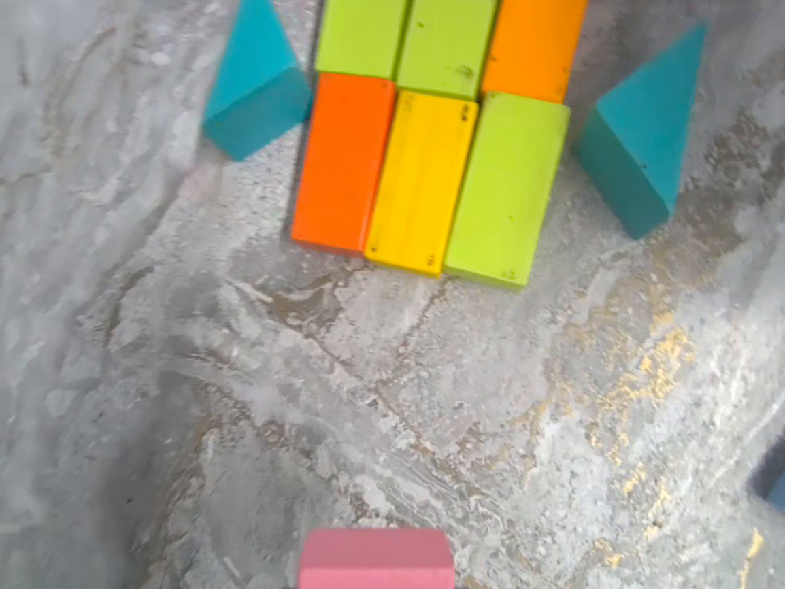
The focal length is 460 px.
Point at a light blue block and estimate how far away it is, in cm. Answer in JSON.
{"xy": [637, 129], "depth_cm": 13.9}
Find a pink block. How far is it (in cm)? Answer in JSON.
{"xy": [373, 577], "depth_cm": 8.4}
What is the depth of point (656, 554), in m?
0.16
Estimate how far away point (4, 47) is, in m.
0.21
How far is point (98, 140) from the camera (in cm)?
20.0
